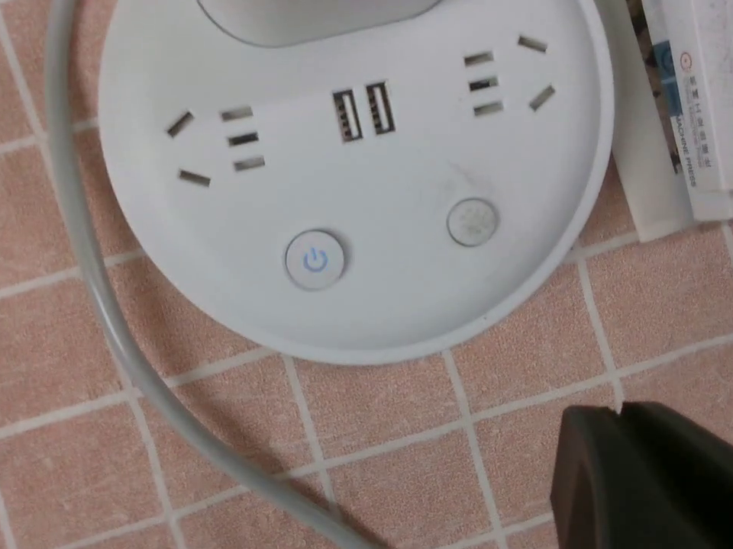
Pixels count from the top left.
Measured from the camera, the blue-lit power button at (314, 260) is 178 millimetres away.
The blue-lit power button at (314, 260) and the plain button at (473, 223) are 43 millimetres apart.
Along the camera's viewing axis, the spot at pixel (303, 270) is 178 millimetres out.
Seen from the camera, the plain button at (473, 223) lies at a depth of 182 millimetres.
The z-distance from the camera to the spot at pixel (318, 115) is 177 millimetres.
In this photo, of the spot at pixel (599, 394) and the spot at pixel (388, 163), the one closer to the camera is the spot at pixel (388, 163).
